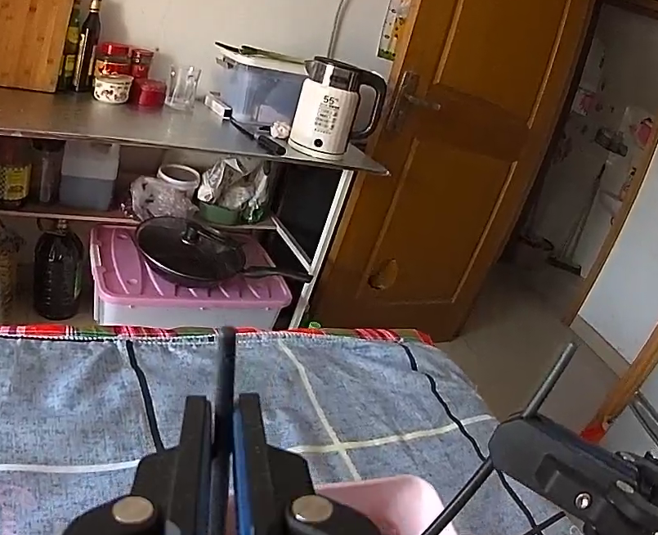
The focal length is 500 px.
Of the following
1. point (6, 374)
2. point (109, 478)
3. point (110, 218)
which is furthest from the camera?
point (110, 218)

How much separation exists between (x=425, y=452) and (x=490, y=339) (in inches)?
77.32

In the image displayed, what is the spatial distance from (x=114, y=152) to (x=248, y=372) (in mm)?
1016

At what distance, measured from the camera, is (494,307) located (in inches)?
104.52

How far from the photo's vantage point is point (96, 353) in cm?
43.1

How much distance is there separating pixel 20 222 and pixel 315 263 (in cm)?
87.3

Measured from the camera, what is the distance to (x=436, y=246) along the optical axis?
1.77m

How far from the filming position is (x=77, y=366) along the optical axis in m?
0.41

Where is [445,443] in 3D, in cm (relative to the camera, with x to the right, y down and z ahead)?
(13.0, 18.2, 50.2)

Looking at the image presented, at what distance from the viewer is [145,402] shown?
0.41m

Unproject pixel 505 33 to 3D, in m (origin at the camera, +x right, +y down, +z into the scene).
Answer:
(0.591, -0.721, 1.405)

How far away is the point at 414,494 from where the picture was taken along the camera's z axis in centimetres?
25.9

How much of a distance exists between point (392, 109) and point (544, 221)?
262.4 centimetres

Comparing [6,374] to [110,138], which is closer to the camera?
[6,374]

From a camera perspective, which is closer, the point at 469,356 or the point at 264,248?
the point at 264,248

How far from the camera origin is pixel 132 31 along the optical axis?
123.0 cm

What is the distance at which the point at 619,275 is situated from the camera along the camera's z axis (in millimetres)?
2577

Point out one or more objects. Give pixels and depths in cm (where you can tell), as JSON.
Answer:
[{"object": "black chopstick", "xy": [226, 365]}, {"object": "pink utensil holder", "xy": [390, 504], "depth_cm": 25.8}, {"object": "steel shelf", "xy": [136, 128], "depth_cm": 104.9}, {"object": "wooden door", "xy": [488, 62], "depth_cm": 143.4}]
